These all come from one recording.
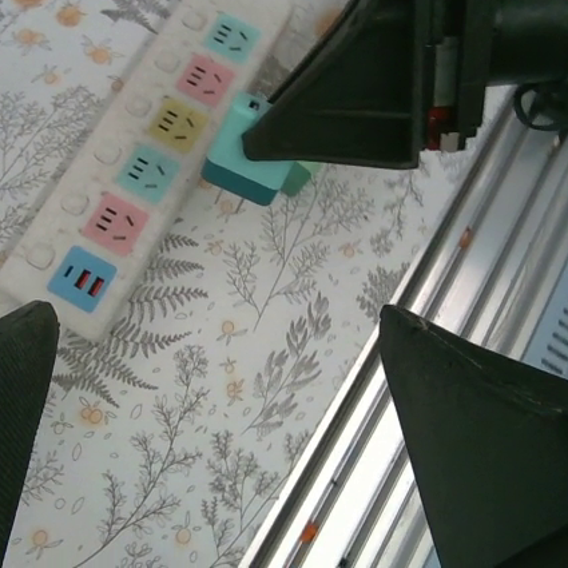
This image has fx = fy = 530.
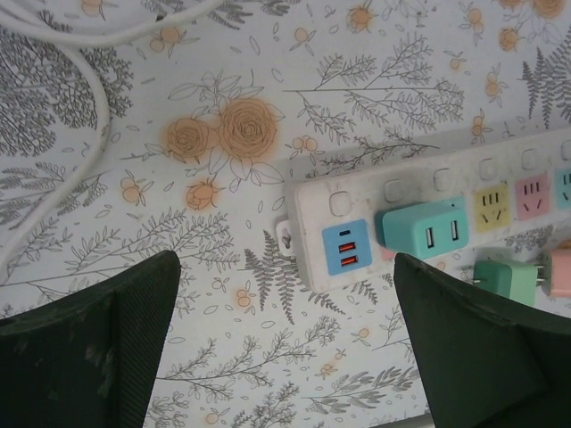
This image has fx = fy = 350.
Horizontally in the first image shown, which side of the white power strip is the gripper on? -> right
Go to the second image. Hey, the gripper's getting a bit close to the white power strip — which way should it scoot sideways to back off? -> left
